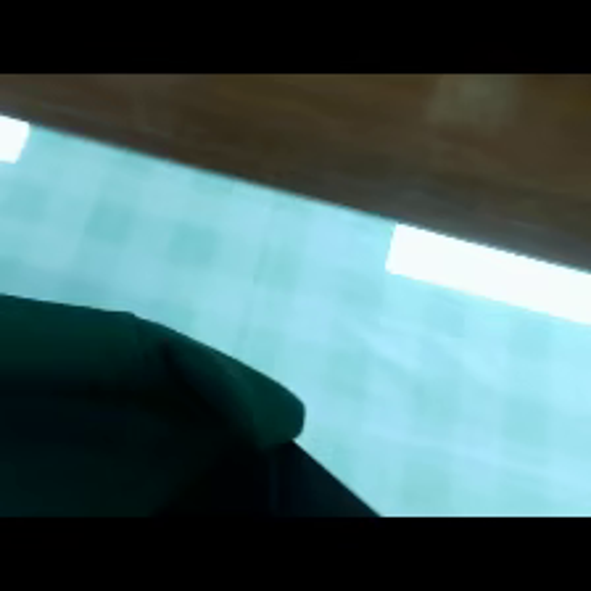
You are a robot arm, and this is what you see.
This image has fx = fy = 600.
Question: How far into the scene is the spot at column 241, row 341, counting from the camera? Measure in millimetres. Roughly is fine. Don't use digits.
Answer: Five hundred thirty-three millimetres.

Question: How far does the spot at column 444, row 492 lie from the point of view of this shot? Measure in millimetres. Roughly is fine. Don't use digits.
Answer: Four hundred eighty-seven millimetres.

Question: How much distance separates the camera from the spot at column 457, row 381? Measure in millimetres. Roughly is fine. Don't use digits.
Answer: Five hundred thirty-four millimetres.

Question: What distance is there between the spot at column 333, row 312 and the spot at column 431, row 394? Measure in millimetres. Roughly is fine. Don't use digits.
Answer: One hundred twelve millimetres.

